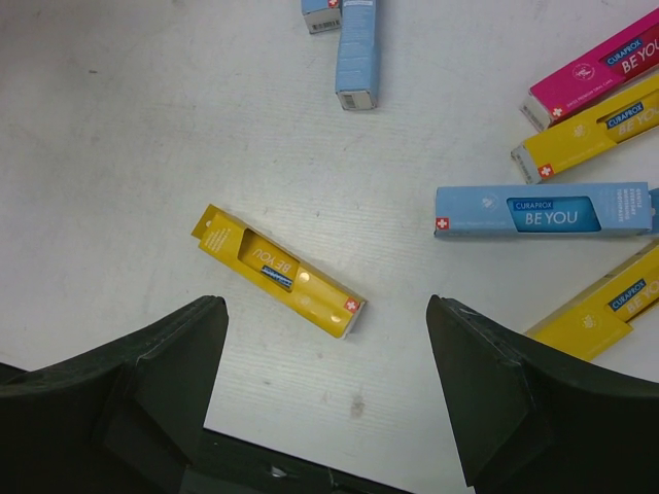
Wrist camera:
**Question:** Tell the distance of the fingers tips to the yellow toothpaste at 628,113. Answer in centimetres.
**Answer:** 31.7 cm

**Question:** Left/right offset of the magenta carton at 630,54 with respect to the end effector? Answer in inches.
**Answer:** right by 9.7 in

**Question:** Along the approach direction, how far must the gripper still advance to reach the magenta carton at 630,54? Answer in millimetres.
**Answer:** 243 mm

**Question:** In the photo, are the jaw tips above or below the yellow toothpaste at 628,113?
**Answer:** below

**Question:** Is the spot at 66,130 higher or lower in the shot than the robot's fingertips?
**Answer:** higher

